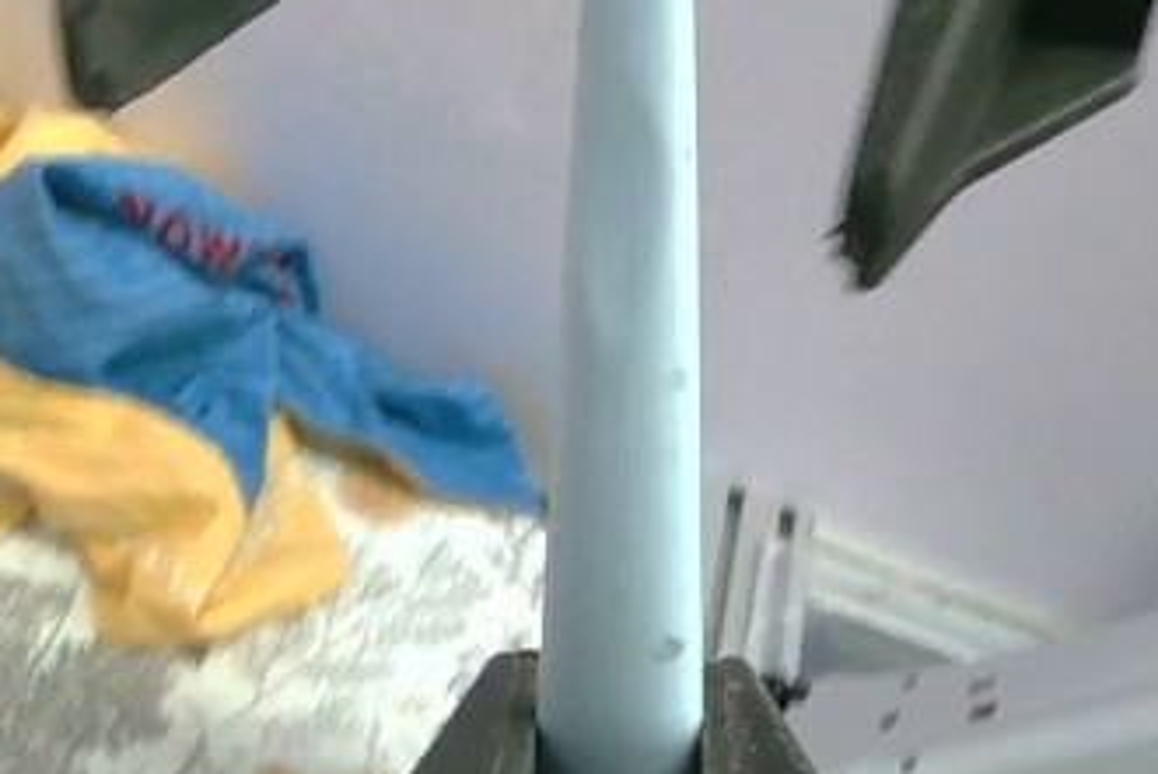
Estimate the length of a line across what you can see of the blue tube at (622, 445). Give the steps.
Actual span ≈ 1.1 cm
Endpoints: (562, 444), (698, 447)
Span in the image = √((698 - 562)² + (447 - 444)²) = 136 px
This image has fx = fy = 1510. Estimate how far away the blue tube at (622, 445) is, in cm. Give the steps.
Depth = focal length × actual span / span in the image = 1510 × 1.1 / 136 = 12.2 cm
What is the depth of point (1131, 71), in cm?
19.3
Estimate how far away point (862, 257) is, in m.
0.14
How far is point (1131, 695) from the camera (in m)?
0.41
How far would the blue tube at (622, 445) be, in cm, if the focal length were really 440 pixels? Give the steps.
Depth = focal length × actual span / span in the image = 440 × 1.1 / 136 = 3.6 cm
